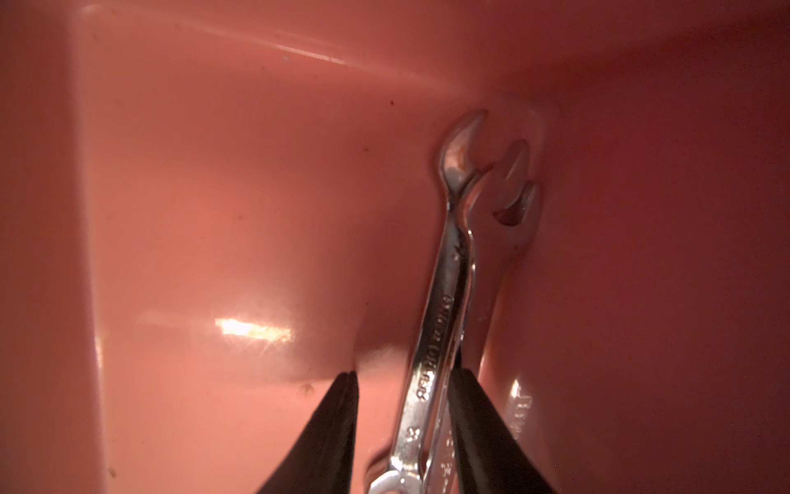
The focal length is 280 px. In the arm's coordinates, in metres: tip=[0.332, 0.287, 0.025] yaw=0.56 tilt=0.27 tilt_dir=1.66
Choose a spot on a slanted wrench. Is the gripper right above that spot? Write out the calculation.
Slanted wrench: pixel (492, 199)
Where the gripper would land: (391, 376)
Error right in the picture: about 0.033 m
Error up in the picture: about 0.062 m
Picture right, in the arm's axes = (cos(yaw), sin(yaw)) = (cos(0.56), sin(0.56)) = (0.847, 0.531)
Picture up, in the arm's axes = (-sin(yaw), cos(yaw)) = (-0.531, 0.847)
Move = error right * picture right + error up * picture up = 0.033 * (0.847, 0.531) + 0.062 * (-0.531, 0.847) = (-0.005, 0.070) m
Target = tip + move = (0.332, 0.287) + (-0.005, 0.070) = (0.327, 0.357) m
Length of the move = sqrt((-0.005)^2 + 0.070^2) = 0.070 m
Lined up (within 0.02 m)? 0.070 >= 0.02, so no
